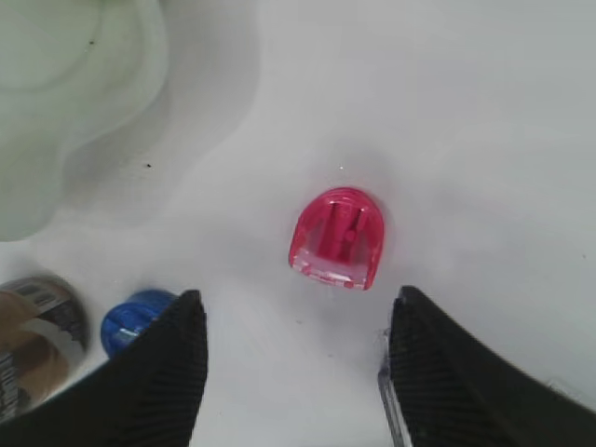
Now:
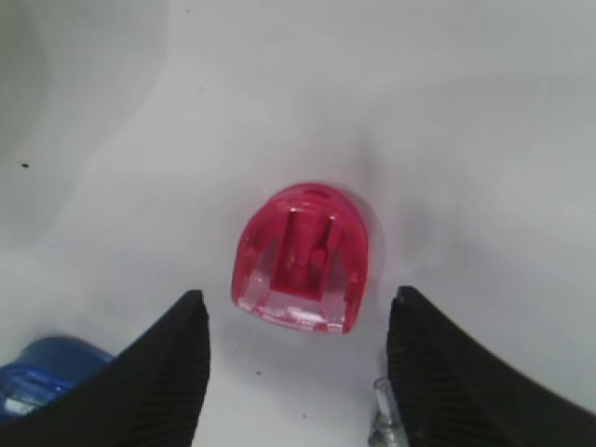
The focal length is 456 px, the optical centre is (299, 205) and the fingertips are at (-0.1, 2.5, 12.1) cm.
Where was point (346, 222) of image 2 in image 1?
[371, 212]
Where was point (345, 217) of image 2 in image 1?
[370, 209]
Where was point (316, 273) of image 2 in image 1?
[347, 246]
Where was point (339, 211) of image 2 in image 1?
[367, 205]
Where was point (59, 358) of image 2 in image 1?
[157, 301]
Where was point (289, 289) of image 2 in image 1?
[328, 257]
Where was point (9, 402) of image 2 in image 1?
[121, 331]
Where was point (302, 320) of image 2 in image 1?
[336, 279]
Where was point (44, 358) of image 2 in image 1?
[147, 301]
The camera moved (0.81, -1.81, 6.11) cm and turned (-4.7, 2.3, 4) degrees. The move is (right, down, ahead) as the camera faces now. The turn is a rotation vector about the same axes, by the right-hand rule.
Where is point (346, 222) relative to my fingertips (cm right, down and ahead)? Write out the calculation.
Match in image 1: (371, 212)
Lens distortion: small
Corrected for the turn = (371, 212) rotated by (4.7, -2.3, -4) degrees = (352, 170)
Shift in y = 170 - 222 = -52 px
Pixels from centre = 170 - 205 = -35 px
Depth = (focal length * move down - pixels from centre * move ahead) / shift = (456 * (-1.81) - (-35) * 6.11) / (-52) = (-825.36 - (-213.85)) / (-52) = -611.51 / (-52) = 11.8 cm
Right of the camera = (x - centre x) * depth / focal length = (346 - 299) * 11.8 / 456 = 1.2 cm
Down from the camera = (y - centre y) * depth / focal length = (222 - 205) * 11.8 / 456 = 0.4 cm
From the fingertips = (right, down, depth) - fingertips = (1.2, 0.4, 11.8) - (-0.1, 2.5, 12.1) = (1.3, -2.1, -0.3) cm
Between the fingers? no
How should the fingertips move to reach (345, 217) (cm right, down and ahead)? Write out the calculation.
Match in image 1: (370, 209)
Lens distortion: small
Corrected for the turn = (370, 209) rotated by (4.7, -2.3, -4) degrees = (350, 167)
Shift in y = 167 - 217 = -50 px
Pixels from centre = 167 - 205 = -38 px
Depth = (focal length * move down - pixels from centre * move ahead) / shift = (456 * (-1.81) - (-38) * 6.11) / (-50) = (-825.36 - (-232.18)) / (-50) = -593.18 / (-50) = 11.9 cm
Right of the camera = (x - centre x) * depth / focal length = (345 - 299) * 11.9 / 456 = 1.2 cm
Down from the camera = (y - centre y) * depth / focal length = (217 - 205) * 11.9 / 456 = 0.3 cm
From the fingertips = (right, down, depth) - fingertips = (1.2, 0.3, 11.9) - (-0.1, 2.5, 12.1) = (1.3, -2.2, -0.2) cm
Between the fingers? no
